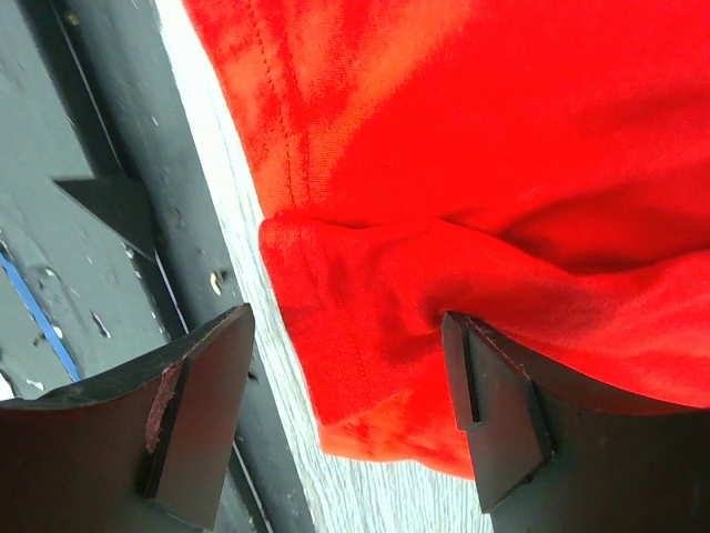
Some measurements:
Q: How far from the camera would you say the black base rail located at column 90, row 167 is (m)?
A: The camera is 0.149 m from the black base rail located at column 90, row 167.
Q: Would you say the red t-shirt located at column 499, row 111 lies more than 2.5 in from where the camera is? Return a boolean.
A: True
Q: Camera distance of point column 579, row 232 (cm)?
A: Roughly 12.7 cm.
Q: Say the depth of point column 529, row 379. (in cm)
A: It's roughly 8.5 cm from the lens.
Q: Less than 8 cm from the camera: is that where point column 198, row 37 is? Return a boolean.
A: False
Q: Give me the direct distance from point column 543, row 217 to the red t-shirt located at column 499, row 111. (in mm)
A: The distance is about 34 mm.
